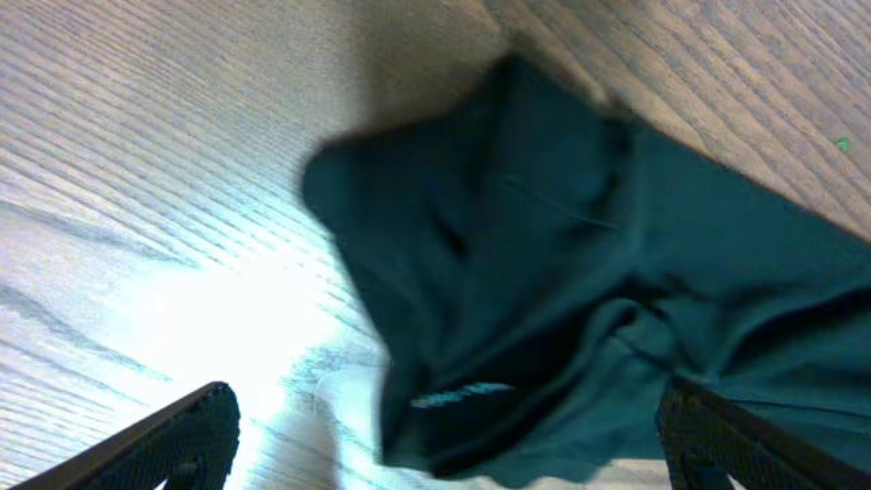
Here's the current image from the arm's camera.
Question: Sideways move to line up with the garment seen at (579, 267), please. Give it in inches.
Answer: right 3.3

Question: Would moving the gripper 4.5 inches in its pointing direction leave it still before the garment?
Answer: yes

